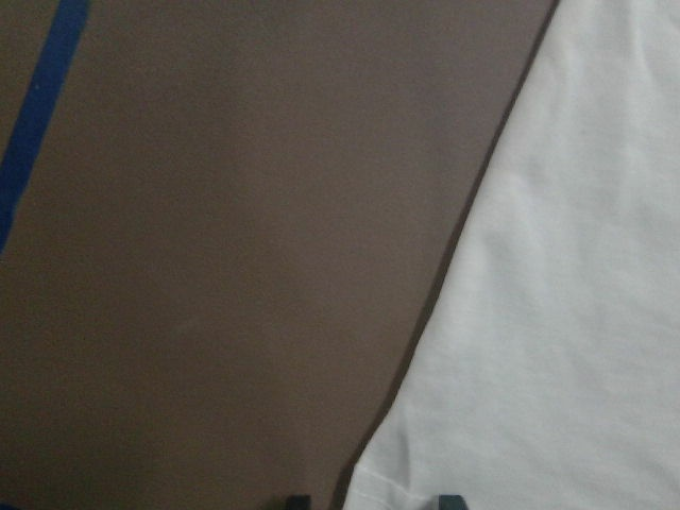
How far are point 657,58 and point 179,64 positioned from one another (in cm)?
14.8

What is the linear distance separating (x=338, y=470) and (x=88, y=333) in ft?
0.286

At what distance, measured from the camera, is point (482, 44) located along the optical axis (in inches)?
6.01

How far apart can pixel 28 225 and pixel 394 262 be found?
4.46 inches

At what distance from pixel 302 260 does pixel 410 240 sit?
34 mm

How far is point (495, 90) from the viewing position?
0.501 ft

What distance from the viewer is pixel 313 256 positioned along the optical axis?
0.152 m

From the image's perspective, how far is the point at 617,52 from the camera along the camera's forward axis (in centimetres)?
15.3

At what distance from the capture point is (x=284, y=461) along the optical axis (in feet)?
0.498

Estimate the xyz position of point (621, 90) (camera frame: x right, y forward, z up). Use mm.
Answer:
(87, 153, 52)

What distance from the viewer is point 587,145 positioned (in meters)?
0.153

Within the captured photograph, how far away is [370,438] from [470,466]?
32 mm

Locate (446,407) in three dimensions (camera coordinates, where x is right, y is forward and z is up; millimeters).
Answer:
(33, 152, -46)

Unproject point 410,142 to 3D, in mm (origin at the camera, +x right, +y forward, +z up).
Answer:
(22, 153, 36)

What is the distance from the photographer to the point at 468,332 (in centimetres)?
15.3

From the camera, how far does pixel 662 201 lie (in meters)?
0.153

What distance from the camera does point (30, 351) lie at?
0.494ft

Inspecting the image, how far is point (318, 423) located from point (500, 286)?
0.070 meters
